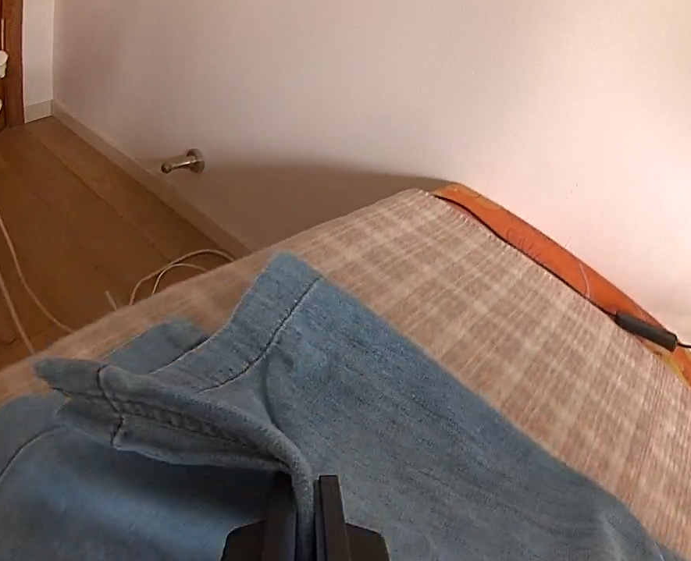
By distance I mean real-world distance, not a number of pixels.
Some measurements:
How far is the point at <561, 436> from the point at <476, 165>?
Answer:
~360 millimeters
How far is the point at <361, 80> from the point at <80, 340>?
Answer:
~495 millimeters
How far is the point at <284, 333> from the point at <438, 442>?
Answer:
~98 millimeters
